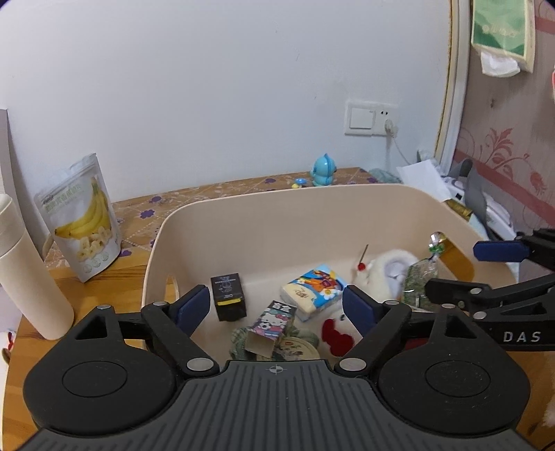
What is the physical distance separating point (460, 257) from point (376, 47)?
534 mm

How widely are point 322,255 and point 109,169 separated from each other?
45.1 centimetres

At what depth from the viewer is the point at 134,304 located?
27.5cm

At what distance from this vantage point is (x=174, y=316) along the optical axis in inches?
3.88

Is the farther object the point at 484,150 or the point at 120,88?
the point at 484,150

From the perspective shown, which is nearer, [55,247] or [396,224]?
[396,224]

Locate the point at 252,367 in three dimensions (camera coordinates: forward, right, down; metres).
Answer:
(0.060, -0.006, 0.036)

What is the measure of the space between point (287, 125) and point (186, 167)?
235 millimetres

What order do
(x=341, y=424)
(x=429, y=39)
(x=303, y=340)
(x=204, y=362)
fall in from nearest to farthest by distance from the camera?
1. (x=341, y=424)
2. (x=204, y=362)
3. (x=303, y=340)
4. (x=429, y=39)

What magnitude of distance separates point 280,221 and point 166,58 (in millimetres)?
383

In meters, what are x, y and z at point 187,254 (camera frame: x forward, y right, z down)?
(0.252, -0.090, 0.028)

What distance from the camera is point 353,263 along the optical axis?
1.065ft

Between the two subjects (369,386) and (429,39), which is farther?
(429,39)

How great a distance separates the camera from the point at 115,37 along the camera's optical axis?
308mm

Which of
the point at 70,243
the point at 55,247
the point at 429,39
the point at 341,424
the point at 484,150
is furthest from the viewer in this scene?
the point at 484,150

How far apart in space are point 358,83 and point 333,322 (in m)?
0.545

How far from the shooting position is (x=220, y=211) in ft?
0.830

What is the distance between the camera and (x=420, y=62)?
0.532 m

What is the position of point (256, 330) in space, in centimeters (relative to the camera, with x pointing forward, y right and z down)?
(18.8, -1.5, 7.9)

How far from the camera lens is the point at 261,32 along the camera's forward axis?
40.1 cm

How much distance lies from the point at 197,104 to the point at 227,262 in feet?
1.104

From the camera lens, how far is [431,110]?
63.7 centimetres

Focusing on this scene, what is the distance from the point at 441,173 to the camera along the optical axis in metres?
0.673
